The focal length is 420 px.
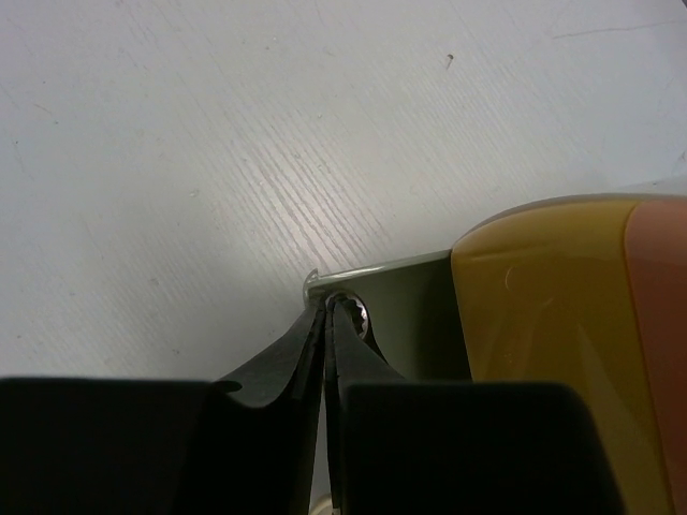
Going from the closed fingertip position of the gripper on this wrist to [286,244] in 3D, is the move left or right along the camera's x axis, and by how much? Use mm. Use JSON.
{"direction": "left", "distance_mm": 27}

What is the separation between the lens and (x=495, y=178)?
261 mm

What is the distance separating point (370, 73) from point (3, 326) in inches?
9.85

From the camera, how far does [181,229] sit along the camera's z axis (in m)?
0.236

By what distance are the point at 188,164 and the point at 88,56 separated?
0.082 metres

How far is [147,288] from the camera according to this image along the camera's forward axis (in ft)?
0.764

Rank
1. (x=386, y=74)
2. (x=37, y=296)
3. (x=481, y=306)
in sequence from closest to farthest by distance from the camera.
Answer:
(x=481, y=306) → (x=37, y=296) → (x=386, y=74)

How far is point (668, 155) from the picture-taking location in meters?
0.278

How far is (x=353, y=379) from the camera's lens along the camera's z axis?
81 mm

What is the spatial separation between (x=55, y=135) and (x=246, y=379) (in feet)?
0.741

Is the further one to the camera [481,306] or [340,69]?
[340,69]

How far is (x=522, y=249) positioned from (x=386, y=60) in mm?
187

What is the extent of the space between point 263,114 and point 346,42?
0.222 ft

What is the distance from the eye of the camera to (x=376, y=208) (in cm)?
25.1

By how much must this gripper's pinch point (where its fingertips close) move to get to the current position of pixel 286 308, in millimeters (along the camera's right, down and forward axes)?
(-27, 9, 93)

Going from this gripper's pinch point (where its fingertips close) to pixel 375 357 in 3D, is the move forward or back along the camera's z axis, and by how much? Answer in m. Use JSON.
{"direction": "back", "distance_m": 0.056}

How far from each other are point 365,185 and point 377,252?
4.1 centimetres

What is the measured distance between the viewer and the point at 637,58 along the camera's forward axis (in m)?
0.278

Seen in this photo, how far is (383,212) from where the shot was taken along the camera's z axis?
0.825 ft

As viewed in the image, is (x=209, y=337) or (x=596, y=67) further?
(x=596, y=67)

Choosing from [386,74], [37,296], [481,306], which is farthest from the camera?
[386,74]

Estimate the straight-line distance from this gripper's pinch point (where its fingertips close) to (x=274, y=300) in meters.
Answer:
0.098

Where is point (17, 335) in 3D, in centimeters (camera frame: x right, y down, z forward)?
(-17.5, 3.8, 22.3)

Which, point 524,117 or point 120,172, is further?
point 524,117

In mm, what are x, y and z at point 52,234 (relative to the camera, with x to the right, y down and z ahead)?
(-160, -16, 227)

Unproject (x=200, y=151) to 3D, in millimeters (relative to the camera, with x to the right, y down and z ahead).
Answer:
(-82, -64, 239)

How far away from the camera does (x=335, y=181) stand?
24.9cm
